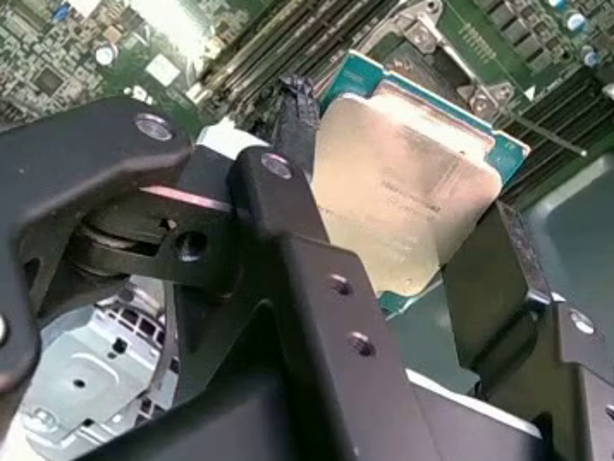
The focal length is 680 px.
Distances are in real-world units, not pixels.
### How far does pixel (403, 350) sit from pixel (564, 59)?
6.8 inches

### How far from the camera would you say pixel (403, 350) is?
14.7 inches

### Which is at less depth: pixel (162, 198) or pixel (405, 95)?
pixel (162, 198)

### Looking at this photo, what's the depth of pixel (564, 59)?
12.7 inches

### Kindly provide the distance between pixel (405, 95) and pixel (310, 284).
2.7 inches

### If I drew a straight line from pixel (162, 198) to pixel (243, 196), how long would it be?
0.5 inches

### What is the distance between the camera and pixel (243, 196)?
4.2 inches

